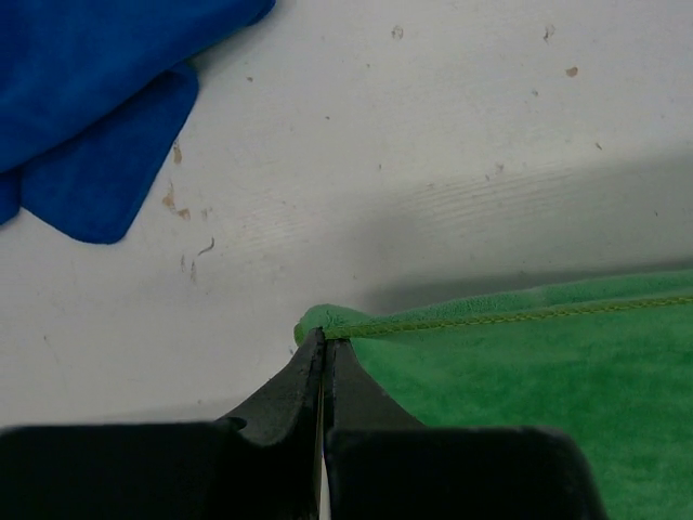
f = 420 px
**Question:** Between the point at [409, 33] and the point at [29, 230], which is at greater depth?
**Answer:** the point at [29, 230]

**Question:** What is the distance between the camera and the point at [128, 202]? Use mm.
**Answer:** 286 mm

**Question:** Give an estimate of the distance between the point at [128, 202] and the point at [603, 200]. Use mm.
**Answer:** 308 mm

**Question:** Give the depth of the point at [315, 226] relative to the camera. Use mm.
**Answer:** 276 mm

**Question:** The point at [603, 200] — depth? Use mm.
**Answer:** 255 mm

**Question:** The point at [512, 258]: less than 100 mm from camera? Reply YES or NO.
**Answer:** NO

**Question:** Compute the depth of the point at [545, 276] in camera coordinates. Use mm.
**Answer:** 263 mm

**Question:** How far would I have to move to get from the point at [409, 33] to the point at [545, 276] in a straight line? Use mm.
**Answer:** 173 mm

